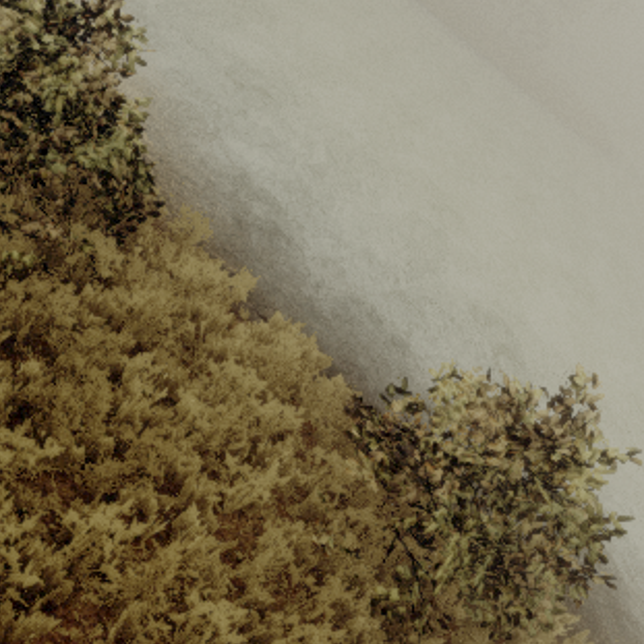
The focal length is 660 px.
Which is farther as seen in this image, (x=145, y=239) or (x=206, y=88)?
(x=206, y=88)

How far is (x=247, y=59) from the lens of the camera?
15277mm

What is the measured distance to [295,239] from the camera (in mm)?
10423

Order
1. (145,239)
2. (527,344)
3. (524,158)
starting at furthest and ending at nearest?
(524,158) → (527,344) → (145,239)

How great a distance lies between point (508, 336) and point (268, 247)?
5.84m

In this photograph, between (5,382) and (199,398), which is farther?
(199,398)

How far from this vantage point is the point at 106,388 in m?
5.09

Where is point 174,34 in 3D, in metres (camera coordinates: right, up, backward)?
(-2.74, 5.39, -13.55)

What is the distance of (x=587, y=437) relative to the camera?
5.46 metres

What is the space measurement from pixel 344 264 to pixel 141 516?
6.38m

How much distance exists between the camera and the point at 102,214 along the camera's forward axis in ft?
22.7

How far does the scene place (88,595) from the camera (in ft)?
13.8

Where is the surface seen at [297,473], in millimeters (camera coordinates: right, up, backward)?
(-225, -1460, -6227)

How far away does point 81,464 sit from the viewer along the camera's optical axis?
517cm

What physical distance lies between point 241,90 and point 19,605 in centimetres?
1130

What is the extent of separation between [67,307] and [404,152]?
13443mm

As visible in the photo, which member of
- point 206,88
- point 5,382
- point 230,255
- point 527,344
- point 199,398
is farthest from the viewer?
point 527,344

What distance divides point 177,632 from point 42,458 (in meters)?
1.63

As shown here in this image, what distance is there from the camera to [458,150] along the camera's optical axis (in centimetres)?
2205

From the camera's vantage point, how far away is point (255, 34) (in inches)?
669

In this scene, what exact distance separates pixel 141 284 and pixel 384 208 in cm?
806

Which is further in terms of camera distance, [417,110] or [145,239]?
[417,110]

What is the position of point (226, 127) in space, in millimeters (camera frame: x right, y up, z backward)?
(-1582, 3255, -11901)
